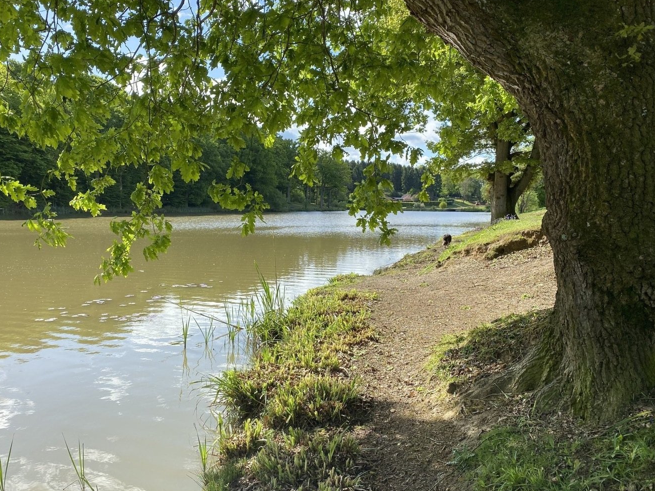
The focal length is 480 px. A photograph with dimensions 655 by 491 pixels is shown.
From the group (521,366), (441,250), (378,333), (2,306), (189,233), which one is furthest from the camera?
(189,233)

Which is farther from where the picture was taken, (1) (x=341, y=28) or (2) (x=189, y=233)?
(2) (x=189, y=233)

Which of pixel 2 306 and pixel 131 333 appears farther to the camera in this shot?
pixel 2 306

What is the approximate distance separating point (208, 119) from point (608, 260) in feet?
10.9

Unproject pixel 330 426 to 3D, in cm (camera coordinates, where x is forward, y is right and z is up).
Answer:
(431, 3, -166)

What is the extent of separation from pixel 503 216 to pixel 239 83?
822 inches

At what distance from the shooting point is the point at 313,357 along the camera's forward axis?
19.7ft

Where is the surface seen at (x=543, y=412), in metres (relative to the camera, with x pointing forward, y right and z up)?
(3.36, 1.54, -1.19)

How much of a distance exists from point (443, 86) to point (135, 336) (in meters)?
6.43

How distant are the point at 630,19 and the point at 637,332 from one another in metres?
1.91

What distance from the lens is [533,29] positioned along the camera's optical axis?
2997 mm

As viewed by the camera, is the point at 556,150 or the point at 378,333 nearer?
the point at 556,150

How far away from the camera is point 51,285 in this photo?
12.7 meters

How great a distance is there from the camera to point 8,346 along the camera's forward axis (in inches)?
306

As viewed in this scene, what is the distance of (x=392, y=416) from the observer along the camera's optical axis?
4.46 meters

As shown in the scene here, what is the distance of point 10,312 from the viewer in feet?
32.4

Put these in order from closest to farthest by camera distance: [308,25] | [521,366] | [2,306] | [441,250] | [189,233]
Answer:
1. [521,366]
2. [308,25]
3. [2,306]
4. [441,250]
5. [189,233]

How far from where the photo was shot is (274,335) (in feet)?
25.2

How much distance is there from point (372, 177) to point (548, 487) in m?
3.02

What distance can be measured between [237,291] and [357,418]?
27.4 ft

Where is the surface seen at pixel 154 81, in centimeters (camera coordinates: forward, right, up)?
(395, -142, 135)

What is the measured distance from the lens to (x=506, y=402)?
3.71 metres

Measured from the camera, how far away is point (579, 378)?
10.7 feet
